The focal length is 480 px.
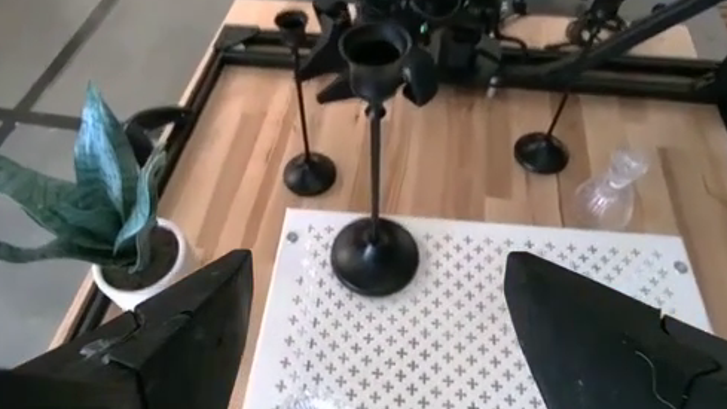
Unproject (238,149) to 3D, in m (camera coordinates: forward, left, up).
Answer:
(0.660, 0.174, 0.076)

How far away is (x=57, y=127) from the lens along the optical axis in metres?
1.905

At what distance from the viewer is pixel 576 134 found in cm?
66.7

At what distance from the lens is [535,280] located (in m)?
0.093

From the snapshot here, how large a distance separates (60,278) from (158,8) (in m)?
1.530

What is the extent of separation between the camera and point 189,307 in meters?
0.076

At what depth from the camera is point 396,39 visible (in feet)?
0.743

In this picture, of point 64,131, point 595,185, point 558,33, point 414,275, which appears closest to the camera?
point 414,275

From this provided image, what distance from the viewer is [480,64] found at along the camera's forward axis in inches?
27.75

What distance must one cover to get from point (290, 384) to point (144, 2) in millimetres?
2634

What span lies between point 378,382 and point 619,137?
51.6 cm

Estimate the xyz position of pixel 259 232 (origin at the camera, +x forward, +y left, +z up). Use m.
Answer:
(0.583, 0.127, -0.034)

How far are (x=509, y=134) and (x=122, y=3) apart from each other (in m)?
2.460

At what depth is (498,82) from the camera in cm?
70.3

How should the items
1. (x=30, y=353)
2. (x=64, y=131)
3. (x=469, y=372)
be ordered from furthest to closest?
(x=64, y=131) > (x=30, y=353) > (x=469, y=372)

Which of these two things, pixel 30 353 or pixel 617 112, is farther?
pixel 30 353

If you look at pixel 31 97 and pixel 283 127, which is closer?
pixel 283 127

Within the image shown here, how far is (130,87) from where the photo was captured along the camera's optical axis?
2.053 meters

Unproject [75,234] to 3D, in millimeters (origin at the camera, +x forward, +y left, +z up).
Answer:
(396, 246, -25)

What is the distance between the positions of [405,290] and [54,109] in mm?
2146

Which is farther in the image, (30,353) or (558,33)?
(30,353)

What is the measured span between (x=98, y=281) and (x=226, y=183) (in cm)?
21.1

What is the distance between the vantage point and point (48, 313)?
1449 millimetres
